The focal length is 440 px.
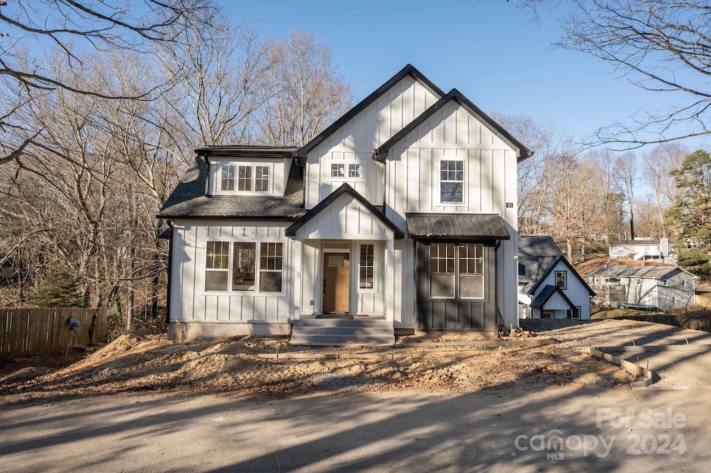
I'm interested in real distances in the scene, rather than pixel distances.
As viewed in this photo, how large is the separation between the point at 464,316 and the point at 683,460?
7.66 m

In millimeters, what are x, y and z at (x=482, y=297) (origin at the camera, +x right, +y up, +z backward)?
(3692, -1780, -12906)

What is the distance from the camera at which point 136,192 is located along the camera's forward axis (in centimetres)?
2347

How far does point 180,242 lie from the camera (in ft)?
44.2

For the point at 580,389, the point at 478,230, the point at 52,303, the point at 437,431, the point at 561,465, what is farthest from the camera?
the point at 52,303

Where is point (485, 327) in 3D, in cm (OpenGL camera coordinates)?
(376, -263, -1279)

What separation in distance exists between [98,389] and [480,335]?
31.1 ft

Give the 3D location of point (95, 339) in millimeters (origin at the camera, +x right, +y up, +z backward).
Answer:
(-9593, -3817, -16344)

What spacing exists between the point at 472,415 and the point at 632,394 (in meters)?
3.26

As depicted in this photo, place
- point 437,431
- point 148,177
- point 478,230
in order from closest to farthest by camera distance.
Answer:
point 437,431, point 478,230, point 148,177

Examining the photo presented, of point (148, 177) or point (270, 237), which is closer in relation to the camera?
point (270, 237)

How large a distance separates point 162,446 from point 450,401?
4512 mm

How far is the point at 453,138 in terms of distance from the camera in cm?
1357

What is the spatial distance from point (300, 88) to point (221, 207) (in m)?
20.4

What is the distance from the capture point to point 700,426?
20.8 ft

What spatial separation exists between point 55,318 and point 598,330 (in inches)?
685

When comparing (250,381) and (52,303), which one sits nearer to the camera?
(250,381)

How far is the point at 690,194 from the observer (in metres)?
42.9

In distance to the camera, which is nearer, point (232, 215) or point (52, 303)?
point (232, 215)

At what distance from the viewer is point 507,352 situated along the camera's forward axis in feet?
36.5

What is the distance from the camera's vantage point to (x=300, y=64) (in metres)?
31.9

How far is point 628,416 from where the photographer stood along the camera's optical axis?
6.76m

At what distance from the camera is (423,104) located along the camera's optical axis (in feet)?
47.2
